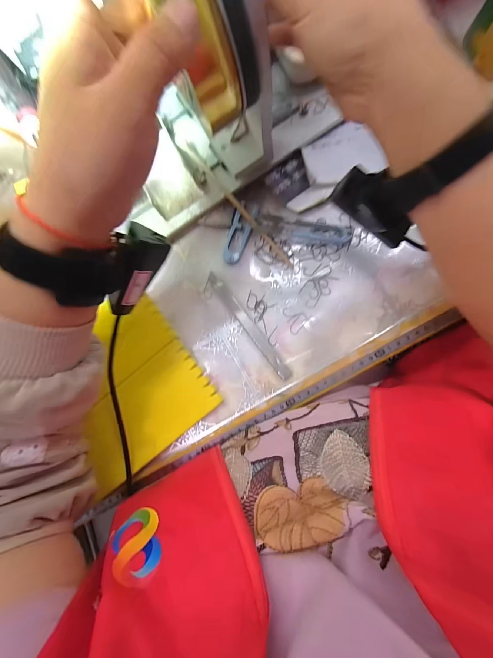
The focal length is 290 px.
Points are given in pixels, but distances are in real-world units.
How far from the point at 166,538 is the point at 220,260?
24.3 centimetres

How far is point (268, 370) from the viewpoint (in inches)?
11.55

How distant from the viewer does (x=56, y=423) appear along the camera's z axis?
20.1 cm

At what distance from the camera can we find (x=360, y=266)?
28.5 centimetres

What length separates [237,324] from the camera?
301 millimetres

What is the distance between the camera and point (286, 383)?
28.9 cm

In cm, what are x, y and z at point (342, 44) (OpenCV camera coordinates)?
(5.1, -14.9, 14.7)

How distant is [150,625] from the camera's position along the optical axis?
0.156 m

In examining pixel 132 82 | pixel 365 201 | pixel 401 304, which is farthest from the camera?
pixel 401 304

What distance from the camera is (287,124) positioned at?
0.287 m

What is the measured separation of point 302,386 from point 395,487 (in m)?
0.129

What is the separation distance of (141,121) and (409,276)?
260 mm

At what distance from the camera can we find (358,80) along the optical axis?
0.520 feet

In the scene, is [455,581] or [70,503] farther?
[70,503]

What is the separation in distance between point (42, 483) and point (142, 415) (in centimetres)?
9.4

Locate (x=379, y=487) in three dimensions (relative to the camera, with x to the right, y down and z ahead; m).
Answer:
(0.079, 0.094, 0.169)

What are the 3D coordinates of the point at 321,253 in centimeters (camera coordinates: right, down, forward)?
(7.8, -7.8, 29.3)

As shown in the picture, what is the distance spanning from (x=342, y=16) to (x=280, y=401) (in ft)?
0.897

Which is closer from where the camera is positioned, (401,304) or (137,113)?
(137,113)

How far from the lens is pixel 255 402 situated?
294 millimetres

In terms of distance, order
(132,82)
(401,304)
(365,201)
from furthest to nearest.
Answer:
(401,304) > (365,201) > (132,82)

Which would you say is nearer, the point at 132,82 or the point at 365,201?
the point at 132,82

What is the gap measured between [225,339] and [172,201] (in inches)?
6.15
